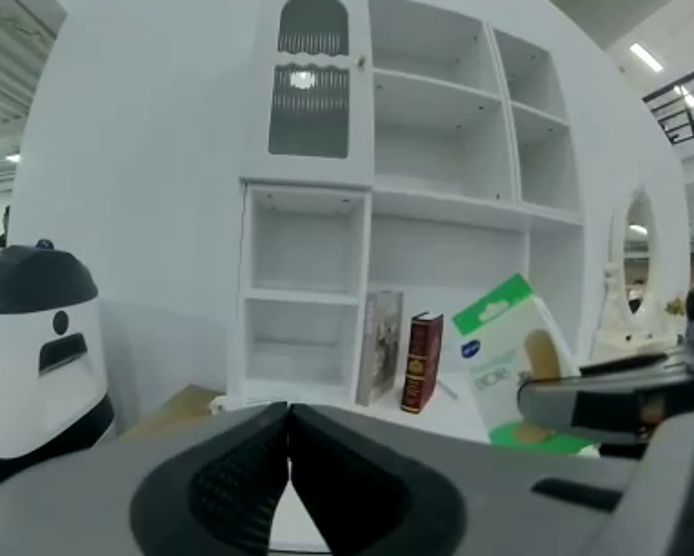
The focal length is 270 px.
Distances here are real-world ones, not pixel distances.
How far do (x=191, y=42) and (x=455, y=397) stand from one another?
4.927 feet

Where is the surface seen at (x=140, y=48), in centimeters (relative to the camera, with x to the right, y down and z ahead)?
(-78.2, -94.8, 69.3)

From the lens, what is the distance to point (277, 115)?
1.825 feet

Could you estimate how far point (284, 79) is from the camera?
55.5 centimetres

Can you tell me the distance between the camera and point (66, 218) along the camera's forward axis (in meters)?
0.686

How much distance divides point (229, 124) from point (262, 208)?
0.351 m

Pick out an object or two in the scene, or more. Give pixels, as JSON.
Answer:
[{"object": "carton", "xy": [504, 347]}]

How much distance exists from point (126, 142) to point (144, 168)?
0.144 metres

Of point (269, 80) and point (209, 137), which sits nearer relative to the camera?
point (269, 80)

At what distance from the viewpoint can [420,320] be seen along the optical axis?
628 millimetres

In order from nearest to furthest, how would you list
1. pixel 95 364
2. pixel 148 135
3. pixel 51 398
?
1. pixel 51 398
2. pixel 95 364
3. pixel 148 135

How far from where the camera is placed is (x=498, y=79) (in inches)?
26.57

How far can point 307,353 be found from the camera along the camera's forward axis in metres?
0.833

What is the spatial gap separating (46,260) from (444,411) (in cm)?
97.2

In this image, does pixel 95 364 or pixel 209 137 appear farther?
pixel 209 137

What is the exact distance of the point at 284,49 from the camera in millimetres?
552

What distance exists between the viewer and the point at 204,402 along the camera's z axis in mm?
665

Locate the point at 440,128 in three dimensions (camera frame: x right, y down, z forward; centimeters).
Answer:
(33.6, -50.4, 87.0)
